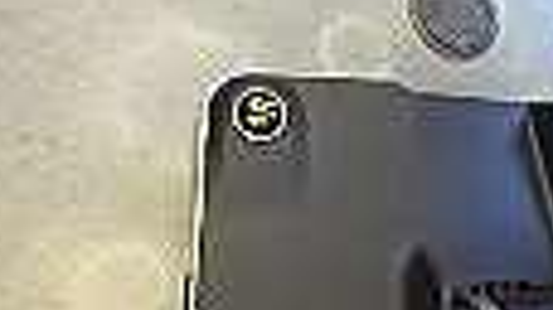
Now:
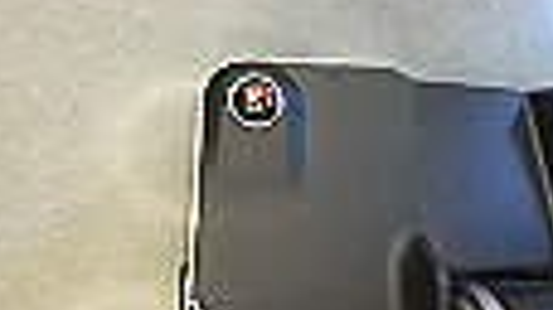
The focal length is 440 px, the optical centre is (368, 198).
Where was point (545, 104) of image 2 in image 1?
[545, 113]
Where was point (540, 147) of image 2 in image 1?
[540, 156]
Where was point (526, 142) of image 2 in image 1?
[526, 152]
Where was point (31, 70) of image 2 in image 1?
[37, 82]
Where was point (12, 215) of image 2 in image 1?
[16, 226]
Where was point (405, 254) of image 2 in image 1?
[408, 264]
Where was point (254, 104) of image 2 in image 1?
[259, 118]
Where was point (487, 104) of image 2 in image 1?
[488, 115]
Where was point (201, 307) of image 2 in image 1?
out of view
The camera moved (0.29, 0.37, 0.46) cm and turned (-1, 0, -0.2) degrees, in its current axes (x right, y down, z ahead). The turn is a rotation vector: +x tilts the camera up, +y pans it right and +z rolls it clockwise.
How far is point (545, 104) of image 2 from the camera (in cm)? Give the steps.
In image 1: (545, 113)
Lens distortion: small
With the camera's turn undone = (545, 113) rotated by (1, 0, 0.2) degrees = (546, 106)
Parallax in y = 106 - 104 = 2 px, too small to triangulate
Depth ≈ 56.4 cm
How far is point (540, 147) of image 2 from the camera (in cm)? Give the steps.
In image 1: (540, 156)
Lens distortion: small
With the camera's turn undone = (540, 156) rotated by (1, 0, 0.2) degrees = (540, 149)
Parallax in y = 149 - 147 = 2 px, too small to triangulate
Depth ≈ 56.2 cm
